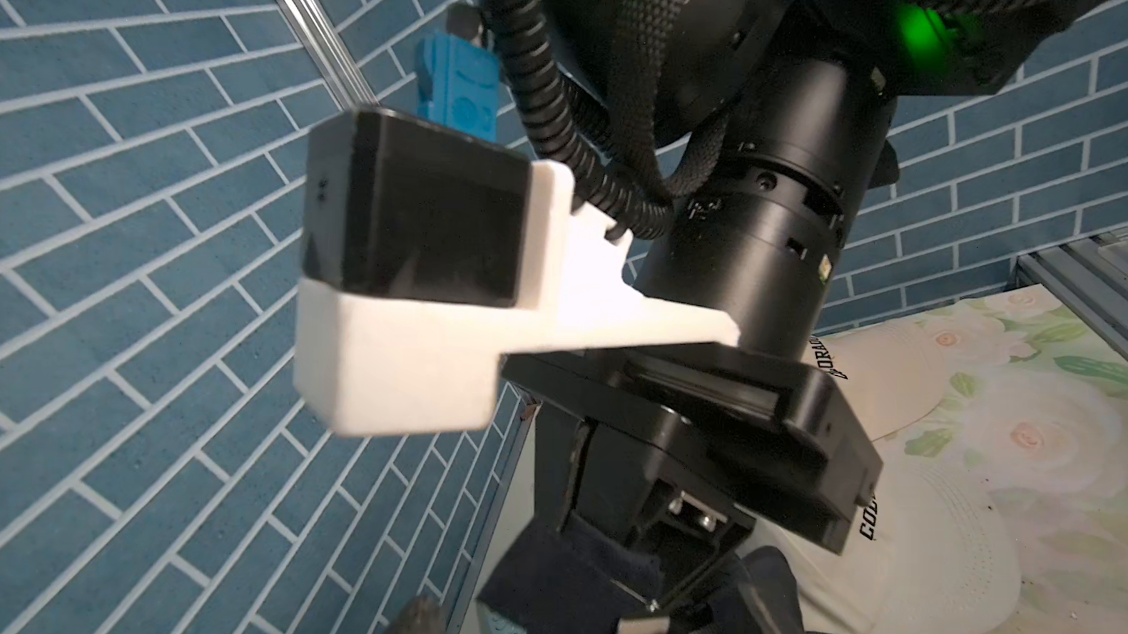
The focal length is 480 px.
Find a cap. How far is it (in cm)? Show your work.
Pixel: (887, 369)
Edge pixels: (850, 332), (923, 416)
Apparent span = sqrt((923 - 850)^2 + (416 - 332)^2) = 111 px
Actual span ≈ 13.7 cm
Depth = focal length * actual span / apparent span = 480 * 13.7 / 111 = 59.2 cm
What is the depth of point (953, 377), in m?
0.53
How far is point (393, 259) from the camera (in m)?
0.06
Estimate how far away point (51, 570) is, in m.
0.31
